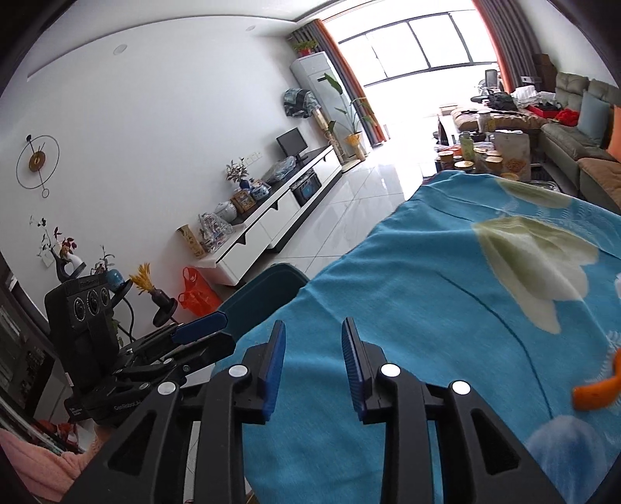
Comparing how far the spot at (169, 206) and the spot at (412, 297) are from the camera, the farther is the spot at (169, 206).
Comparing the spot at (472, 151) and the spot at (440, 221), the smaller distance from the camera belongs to the spot at (440, 221).
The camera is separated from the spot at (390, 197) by 1941 mm.
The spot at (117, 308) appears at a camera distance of 1181 mm.
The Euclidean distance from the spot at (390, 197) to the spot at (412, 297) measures 1948 mm.
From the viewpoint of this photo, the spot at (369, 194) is 2137 mm away.
